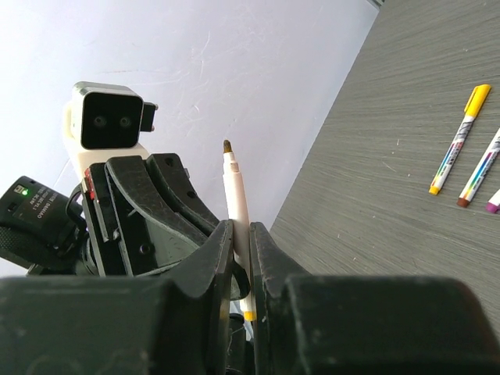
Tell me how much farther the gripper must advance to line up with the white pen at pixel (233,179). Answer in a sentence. Counting only the direction the gripper points, the white pen at pixel (233,179) is ahead of the jaw tips by 1.6 centimetres.
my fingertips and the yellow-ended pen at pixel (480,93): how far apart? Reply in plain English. Distance from the fingertips to the yellow-ended pen at pixel (480,93): 36.8 centimetres.
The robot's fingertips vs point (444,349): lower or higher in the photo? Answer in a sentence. In the photo, the robot's fingertips appear higher than point (444,349).
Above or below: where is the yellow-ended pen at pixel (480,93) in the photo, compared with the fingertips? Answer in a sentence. The yellow-ended pen at pixel (480,93) appears above the fingertips in the photo.
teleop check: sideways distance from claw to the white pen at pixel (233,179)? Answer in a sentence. To line the gripper up with the white pen at pixel (233,179), it needs to move 0.4 centimetres to the left.
